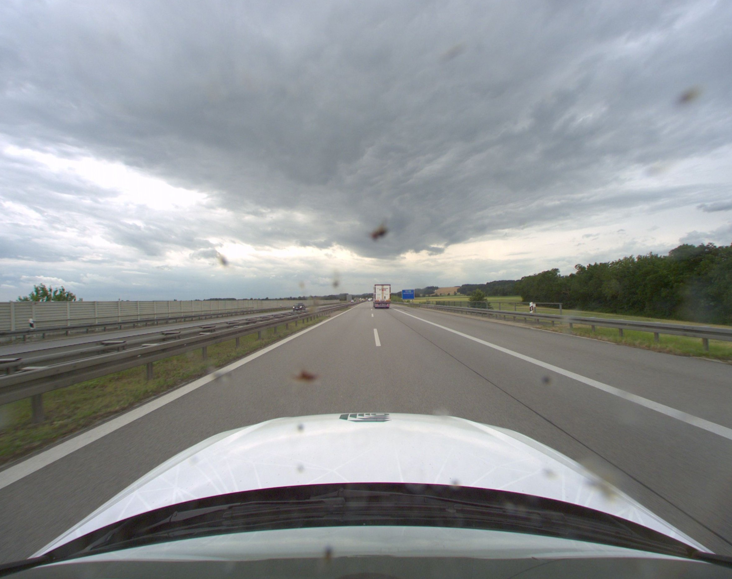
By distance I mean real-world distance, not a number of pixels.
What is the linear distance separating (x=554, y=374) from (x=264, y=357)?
6.89m

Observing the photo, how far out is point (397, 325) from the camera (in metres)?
17.9

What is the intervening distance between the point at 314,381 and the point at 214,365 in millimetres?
2948

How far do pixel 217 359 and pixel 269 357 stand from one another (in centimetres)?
130

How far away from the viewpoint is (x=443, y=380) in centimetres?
567

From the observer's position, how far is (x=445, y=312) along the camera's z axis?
3314 centimetres

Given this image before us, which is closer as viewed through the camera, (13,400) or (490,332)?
(13,400)

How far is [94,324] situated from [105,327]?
2750mm

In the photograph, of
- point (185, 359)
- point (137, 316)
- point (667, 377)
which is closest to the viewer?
point (667, 377)

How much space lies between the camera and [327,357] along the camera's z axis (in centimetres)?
810

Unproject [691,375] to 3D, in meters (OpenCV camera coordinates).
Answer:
(6.36, 1.66, 6.02)

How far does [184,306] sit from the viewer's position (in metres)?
32.1

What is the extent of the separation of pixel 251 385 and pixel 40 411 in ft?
8.87

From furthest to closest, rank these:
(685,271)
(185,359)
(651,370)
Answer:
(685,271) > (185,359) > (651,370)

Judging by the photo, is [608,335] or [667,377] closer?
[667,377]

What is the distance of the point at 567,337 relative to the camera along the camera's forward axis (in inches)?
462

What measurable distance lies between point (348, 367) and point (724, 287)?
101232 millimetres

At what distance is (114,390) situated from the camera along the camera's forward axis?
5.11 meters

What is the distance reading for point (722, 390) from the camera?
5.00m

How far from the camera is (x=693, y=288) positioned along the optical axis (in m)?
75.9

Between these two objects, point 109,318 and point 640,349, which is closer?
point 640,349

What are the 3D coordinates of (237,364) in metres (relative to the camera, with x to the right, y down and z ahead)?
(-3.15, 1.80, 7.30)

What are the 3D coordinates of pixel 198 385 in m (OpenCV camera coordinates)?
(-3.07, 1.74, 5.45)
